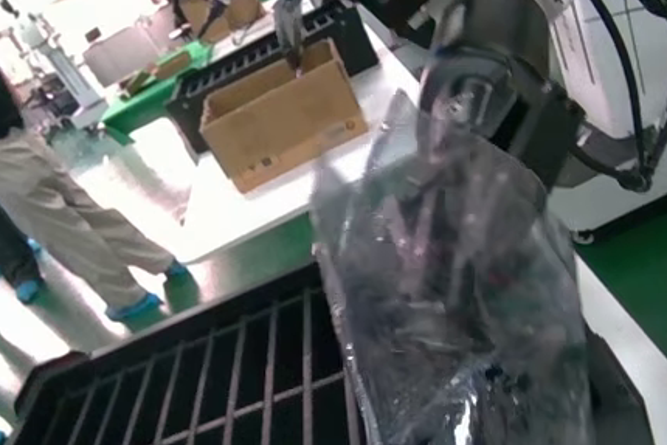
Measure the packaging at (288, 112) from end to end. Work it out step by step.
Actual size ≈ 30.5 cm
Opposite edges: (212, 151), (348, 83)
Size in pixels = √((348 - 212)² + (151 - 83)²) = 152 px
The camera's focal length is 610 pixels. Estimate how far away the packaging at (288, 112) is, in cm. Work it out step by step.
Distance from the camera = focal length · actual size / size in pixels = 610 · 30.5 / 152 = 122.4 cm
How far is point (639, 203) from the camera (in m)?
1.592
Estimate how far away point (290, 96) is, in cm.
119.9
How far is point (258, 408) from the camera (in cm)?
53.5
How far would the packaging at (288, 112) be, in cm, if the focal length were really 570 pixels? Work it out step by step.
Distance from the camera = focal length · actual size / size in pixels = 570 · 30.5 / 152 = 114.4 cm
